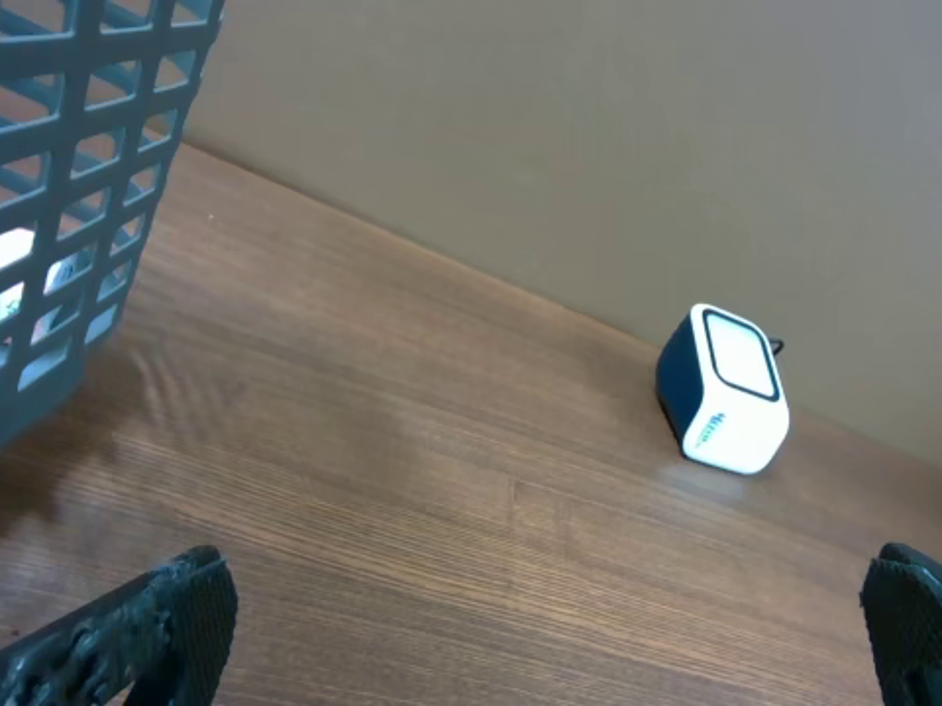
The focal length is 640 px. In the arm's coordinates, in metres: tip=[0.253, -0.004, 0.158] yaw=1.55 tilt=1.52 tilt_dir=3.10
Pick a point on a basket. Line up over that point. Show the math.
Basket: at (44, 246)
Going straight down, the gripper lands: below the picture
Offset right in the picture ~ -0.154 m
Offset up in the picture ~ 0.134 m
Picture right, in the arm's axes = (cos(yaw), sin(yaw)) = (cos(1.55), sin(1.55)) = (0.021, 1.000)
Picture up, in the arm's axes = (-sin(yaw), cos(yaw)) = (-1.000, 0.021)
Move = offset right * picture right + offset up * picture up = -0.154 * (0.021, 1.000) + 0.134 * (-1.000, 0.021) = (-0.137, -0.151) m
New position = tip + move = (0.253, -0.004) + (-0.137, -0.151) = (0.116, -0.155) m
Distance to move = sqrt((-0.137)**2 + (-0.151)**2) = 0.204 m
Lined up already (within 0.02 m)? 0.204 >= 0.02, so no
